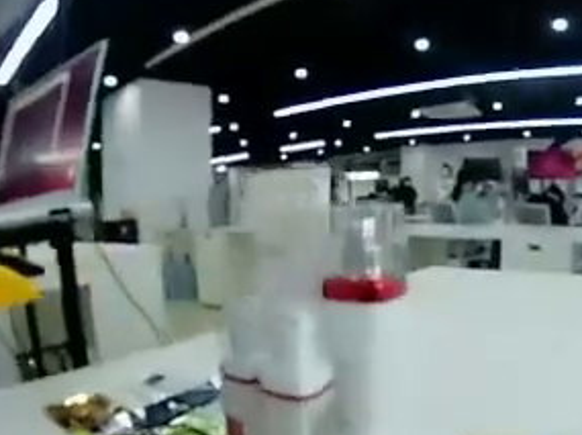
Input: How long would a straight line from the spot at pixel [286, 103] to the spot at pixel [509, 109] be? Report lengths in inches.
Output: 48.2 in
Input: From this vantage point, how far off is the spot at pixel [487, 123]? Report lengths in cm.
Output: 203.7 cm
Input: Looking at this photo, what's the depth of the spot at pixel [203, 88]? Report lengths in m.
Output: 1.985 m
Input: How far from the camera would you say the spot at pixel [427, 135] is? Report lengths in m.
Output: 2.162 m
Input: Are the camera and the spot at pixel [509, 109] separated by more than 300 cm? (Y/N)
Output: N
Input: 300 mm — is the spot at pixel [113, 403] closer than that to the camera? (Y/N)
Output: Y
